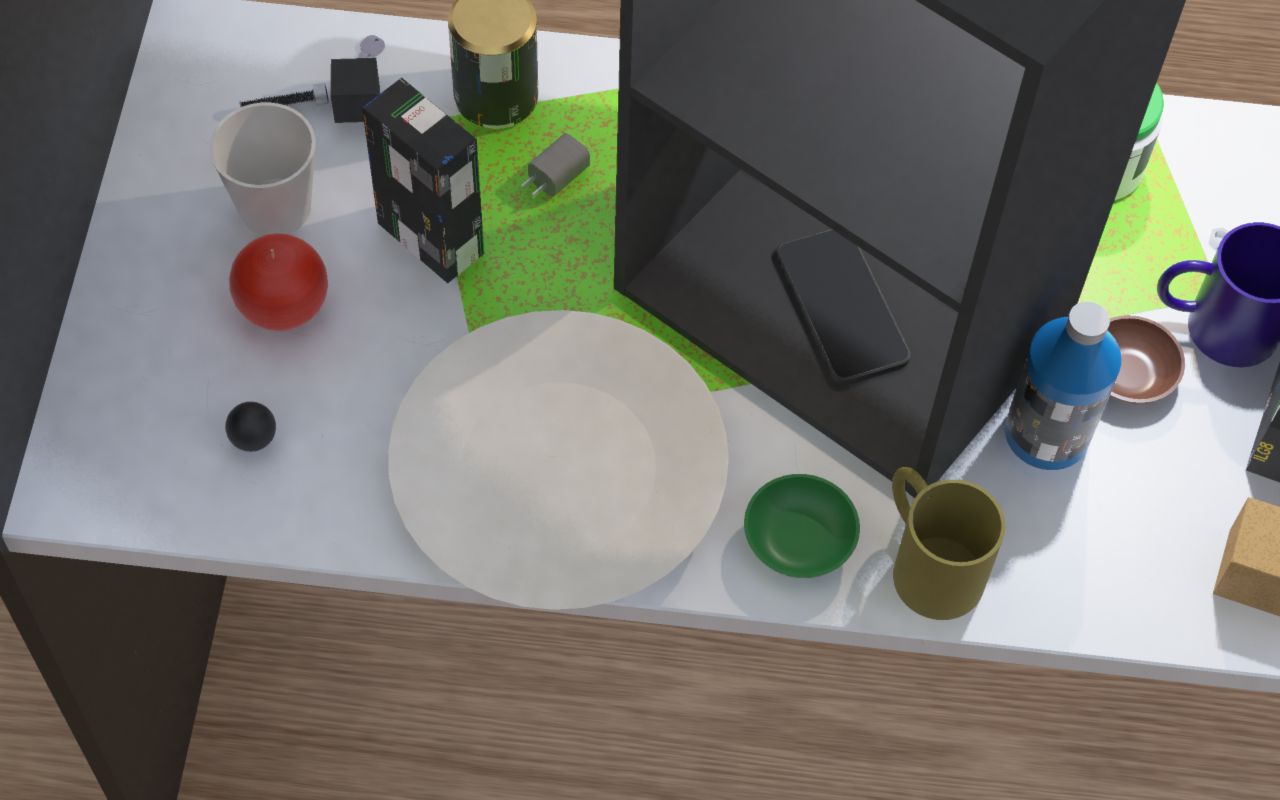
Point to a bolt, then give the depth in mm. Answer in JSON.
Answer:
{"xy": [294, 98], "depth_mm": 1955}

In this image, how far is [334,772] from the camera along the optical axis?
2.485 metres

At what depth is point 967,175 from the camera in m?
1.599

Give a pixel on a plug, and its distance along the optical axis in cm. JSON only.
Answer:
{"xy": [557, 165], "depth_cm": 190.5}

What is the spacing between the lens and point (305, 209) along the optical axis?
1.886 metres

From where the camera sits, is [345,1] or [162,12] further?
[345,1]

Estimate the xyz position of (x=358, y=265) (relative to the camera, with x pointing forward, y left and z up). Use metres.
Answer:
(1.884, 0.235, 0.112)

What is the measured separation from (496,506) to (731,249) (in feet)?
1.003

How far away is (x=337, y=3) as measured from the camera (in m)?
3.026

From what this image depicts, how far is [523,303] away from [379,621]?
31.81 inches

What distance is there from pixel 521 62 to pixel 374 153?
0.535 feet

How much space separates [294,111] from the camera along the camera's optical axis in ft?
6.074

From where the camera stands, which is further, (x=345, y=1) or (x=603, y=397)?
(x=345, y=1)

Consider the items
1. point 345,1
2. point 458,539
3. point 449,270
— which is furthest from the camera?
point 345,1

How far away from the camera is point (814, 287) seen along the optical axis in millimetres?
1860

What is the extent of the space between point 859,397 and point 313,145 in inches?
19.22

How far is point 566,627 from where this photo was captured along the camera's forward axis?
8.460 feet

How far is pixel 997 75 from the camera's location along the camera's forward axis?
1.645 metres

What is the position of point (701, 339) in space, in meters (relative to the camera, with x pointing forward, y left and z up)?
(1.842, -0.050, 0.049)
